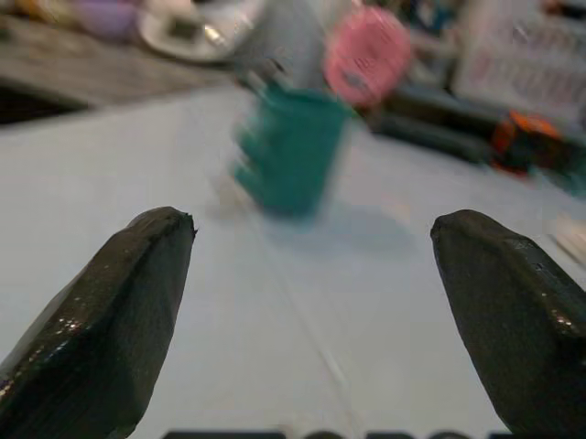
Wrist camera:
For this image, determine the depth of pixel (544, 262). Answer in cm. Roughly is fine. 7 centimetres.
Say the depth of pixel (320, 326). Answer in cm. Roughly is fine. 22 centimetres.
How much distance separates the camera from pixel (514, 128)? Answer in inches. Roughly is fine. 23 inches.
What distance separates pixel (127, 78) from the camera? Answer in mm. 659 millimetres.
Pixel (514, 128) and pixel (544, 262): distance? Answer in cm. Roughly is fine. 60 centimetres.
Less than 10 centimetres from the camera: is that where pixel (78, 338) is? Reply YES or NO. YES.
